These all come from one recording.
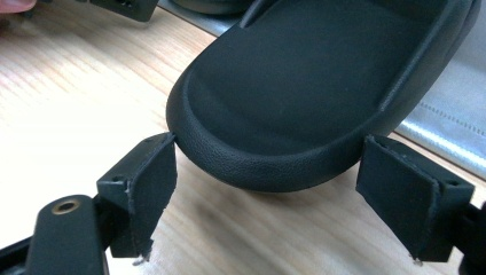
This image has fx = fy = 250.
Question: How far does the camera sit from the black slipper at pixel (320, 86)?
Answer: 11.0cm

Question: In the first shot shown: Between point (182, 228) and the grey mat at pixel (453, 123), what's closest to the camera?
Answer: Point (182, 228)

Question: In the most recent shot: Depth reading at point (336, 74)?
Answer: 11.4cm

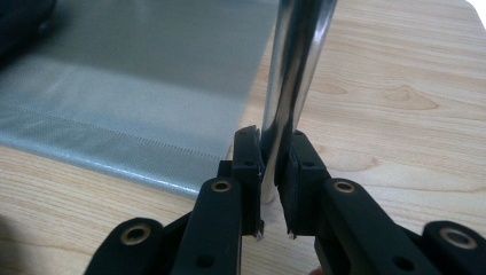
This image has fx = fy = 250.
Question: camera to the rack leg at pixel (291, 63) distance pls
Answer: 6.1cm

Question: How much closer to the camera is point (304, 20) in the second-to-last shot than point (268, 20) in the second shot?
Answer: 10.1cm

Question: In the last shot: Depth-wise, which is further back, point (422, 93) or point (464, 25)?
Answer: Point (464, 25)

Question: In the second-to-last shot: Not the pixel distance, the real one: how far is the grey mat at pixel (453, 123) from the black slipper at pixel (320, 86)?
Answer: 9.7cm

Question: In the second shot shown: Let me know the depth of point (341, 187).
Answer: 7.4cm

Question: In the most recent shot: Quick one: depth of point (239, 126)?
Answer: 17.3cm

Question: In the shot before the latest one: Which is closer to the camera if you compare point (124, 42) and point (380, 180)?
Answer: Point (380, 180)

